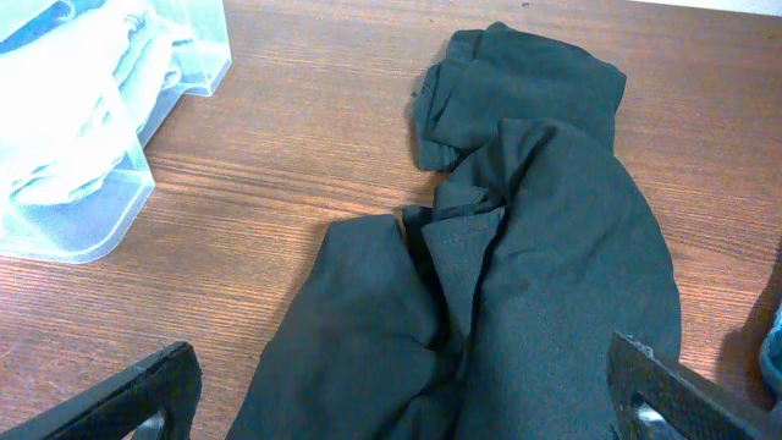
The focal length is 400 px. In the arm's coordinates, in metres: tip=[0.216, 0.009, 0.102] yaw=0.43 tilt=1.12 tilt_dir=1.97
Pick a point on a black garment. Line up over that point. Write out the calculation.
Black garment: pixel (526, 245)
Spot straight below the gripper: below the picture
Error right in the picture ≈ 0.072 m
Error up in the picture ≈ 0.083 m
Picture right, in the arm's axes = (cos(yaw), sin(yaw)) = (cos(0.43), sin(0.43)) = (0.909, 0.417)
Picture up, in the arm's axes = (-sin(yaw), cos(yaw)) = (-0.417, 0.909)
Move = error right × picture right + error up × picture up = 0.072 × (0.909, 0.417) + 0.083 × (-0.417, 0.909) = (0.031, 0.105) m
New position = tip + move = (0.216, 0.009) + (0.031, 0.105) = (0.247, 0.114) m
Distance to move = √(0.031² + 0.105²) = 0.109 m
Lined up already (within 0.02 m)? 0.109 ≥ 0.02, so no
